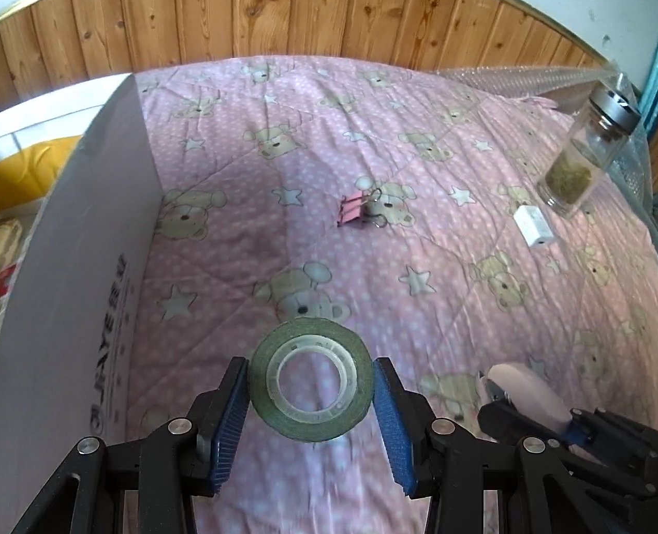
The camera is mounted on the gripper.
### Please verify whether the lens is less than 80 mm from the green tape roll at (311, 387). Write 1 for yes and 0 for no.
0

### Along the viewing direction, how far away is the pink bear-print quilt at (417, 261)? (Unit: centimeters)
Approximately 24.9 cm.

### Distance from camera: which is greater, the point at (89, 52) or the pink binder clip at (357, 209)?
The point at (89, 52) lies farther out.

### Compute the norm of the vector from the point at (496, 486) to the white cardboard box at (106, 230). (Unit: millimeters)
Roughly 199 mm.

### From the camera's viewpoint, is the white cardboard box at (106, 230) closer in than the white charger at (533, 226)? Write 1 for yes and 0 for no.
1

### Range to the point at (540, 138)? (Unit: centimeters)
About 45.6 cm.

